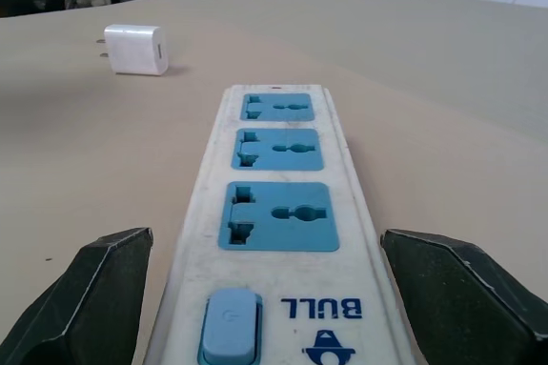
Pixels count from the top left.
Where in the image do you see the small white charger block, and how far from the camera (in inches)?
column 133, row 50, 11 in
